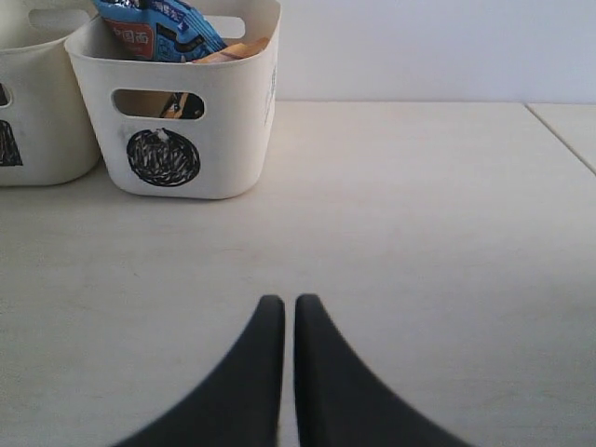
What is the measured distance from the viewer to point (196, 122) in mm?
404

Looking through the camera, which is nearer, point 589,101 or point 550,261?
point 550,261

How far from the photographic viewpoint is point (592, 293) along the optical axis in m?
0.38

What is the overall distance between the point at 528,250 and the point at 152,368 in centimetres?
33.0

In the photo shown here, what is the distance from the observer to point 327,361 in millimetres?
84

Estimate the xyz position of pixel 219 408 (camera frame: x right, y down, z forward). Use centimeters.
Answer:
(-1.1, 3.0, 6.8)

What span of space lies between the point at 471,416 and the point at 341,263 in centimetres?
15.3

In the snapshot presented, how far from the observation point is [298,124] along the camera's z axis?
0.62 metres

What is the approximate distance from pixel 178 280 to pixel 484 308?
24.4 centimetres

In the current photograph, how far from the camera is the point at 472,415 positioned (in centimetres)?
28.8

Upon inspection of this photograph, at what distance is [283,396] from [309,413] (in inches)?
1.20

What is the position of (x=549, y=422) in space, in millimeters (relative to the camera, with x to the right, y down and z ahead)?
(156, 134, 286)

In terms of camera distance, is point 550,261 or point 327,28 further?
point 327,28

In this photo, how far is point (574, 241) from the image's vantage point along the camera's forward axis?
429 mm

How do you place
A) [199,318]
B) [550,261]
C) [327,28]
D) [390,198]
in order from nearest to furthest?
[199,318], [550,261], [390,198], [327,28]

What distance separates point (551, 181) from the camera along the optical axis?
514mm

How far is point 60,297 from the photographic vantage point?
1.176ft

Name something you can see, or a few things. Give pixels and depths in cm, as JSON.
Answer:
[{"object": "circle bin", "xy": [182, 112], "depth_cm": 40.2}, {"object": "table", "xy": [555, 142], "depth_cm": 58.6}]
